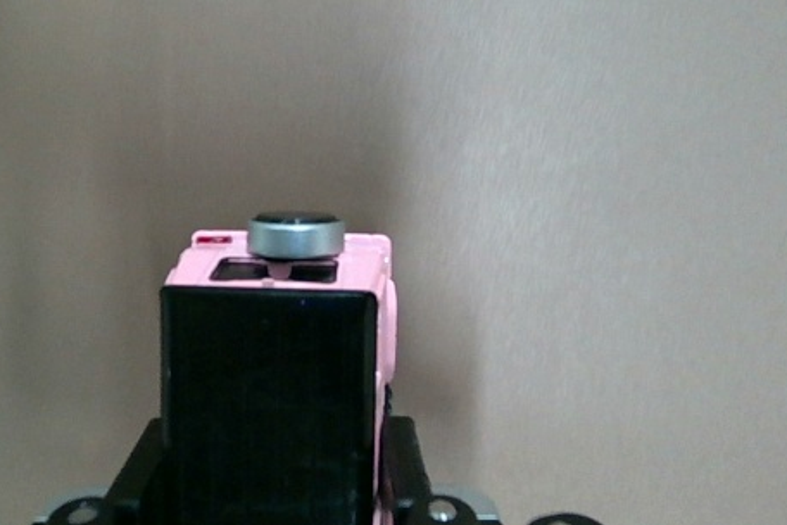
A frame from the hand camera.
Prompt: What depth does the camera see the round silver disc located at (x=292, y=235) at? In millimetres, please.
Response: 132 millimetres

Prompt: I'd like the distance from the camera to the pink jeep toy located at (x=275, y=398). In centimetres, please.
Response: 12.0 centimetres

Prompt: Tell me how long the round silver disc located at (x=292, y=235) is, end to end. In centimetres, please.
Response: 1.9 centimetres

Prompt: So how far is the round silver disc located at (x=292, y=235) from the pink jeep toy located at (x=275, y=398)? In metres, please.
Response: 0.031 metres

